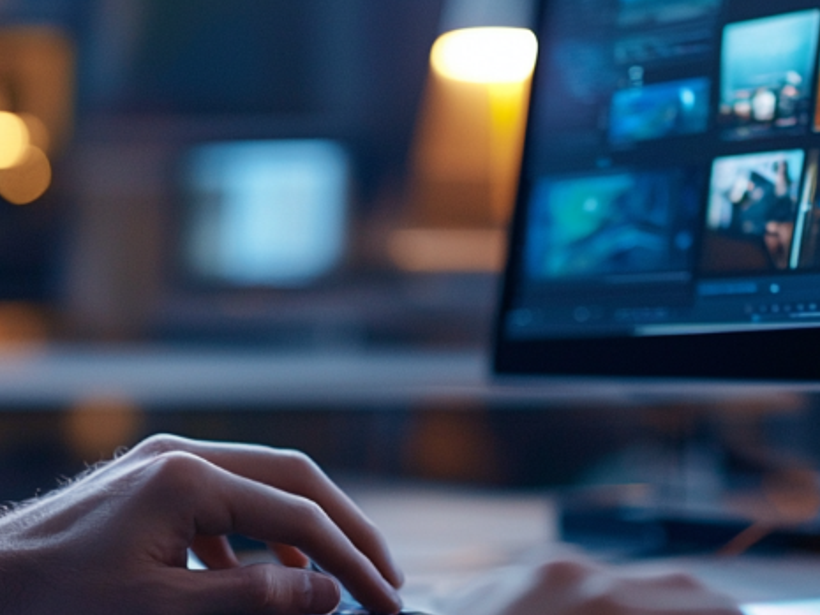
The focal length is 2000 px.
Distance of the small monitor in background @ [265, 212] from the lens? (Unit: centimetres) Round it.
425
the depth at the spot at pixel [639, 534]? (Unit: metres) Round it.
1.44
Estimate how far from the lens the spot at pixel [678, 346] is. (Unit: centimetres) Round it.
113
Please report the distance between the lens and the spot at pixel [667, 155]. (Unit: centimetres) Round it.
115
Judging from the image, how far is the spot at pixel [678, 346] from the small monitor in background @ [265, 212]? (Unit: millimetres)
3187
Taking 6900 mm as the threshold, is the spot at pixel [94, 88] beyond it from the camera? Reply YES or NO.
NO
